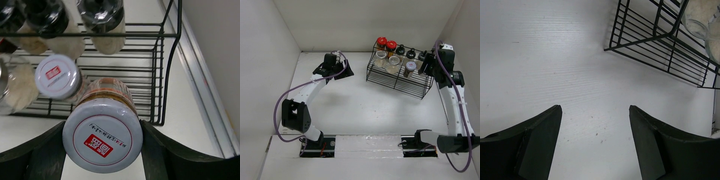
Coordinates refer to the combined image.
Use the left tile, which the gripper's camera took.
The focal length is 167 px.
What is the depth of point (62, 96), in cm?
22.4
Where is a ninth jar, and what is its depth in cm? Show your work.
Position in the image: (102, 143)
Edge pixels: (75, 108), (140, 149)
Span in pixels = sqrt((140 - 75)^2 + (149 - 108)^2) = 77 px
Actual span: about 5.6 cm
Distance from the camera = focal length * actual span / span in pixels = 167 * 5.6 / 77 = 12.1 cm
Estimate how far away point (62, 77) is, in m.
0.223
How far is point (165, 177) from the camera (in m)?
0.078
